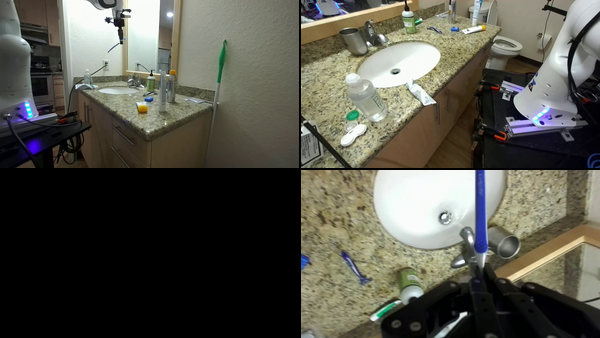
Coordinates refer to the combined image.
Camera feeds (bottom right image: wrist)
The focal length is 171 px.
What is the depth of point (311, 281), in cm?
49.1
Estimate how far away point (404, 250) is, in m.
0.543
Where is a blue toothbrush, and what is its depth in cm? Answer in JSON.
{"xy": [480, 212], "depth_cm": 15.5}
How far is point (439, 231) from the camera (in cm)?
58.5
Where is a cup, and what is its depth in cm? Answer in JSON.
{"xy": [499, 237], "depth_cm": 54.4}
